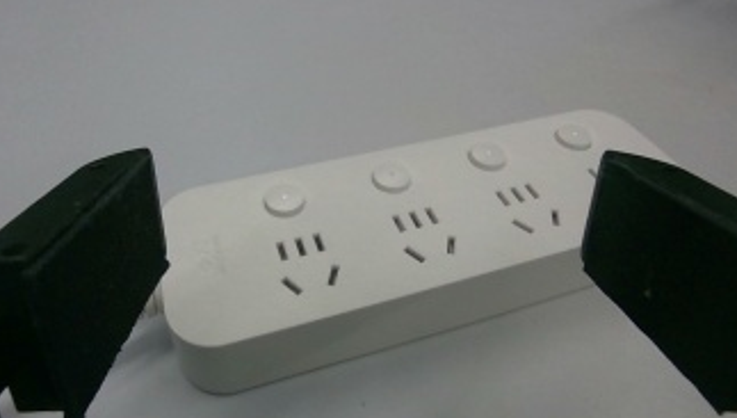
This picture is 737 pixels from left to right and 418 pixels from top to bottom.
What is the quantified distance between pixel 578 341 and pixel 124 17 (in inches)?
13.80

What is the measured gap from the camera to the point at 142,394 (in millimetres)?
157

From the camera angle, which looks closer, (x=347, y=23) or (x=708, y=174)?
(x=708, y=174)

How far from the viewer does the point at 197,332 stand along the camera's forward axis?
14.1 cm

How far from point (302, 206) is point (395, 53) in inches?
7.08

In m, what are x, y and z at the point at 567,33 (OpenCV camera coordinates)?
(0.139, -0.124, 0.352)

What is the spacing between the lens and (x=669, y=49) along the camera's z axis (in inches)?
13.45

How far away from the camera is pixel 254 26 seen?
0.340m

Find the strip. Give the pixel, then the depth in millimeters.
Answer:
(402,240), 170 millimeters

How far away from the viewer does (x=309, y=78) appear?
0.960 ft

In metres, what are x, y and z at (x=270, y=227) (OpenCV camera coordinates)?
(-0.034, 0.006, 0.169)

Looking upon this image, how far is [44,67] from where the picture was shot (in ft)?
0.945

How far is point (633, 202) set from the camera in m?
0.088

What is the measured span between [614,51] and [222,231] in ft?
0.971

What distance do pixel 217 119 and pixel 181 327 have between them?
0.481 ft

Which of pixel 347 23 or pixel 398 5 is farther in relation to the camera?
pixel 398 5

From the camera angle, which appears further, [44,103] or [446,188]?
[44,103]

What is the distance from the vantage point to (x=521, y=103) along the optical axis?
28.5cm
